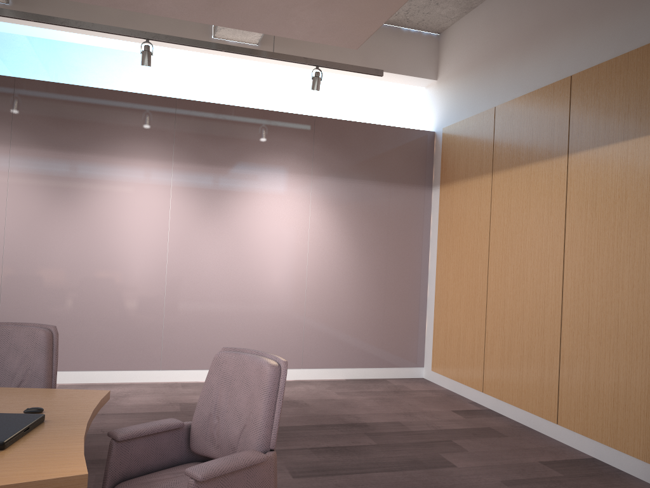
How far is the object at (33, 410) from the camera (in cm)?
216.7
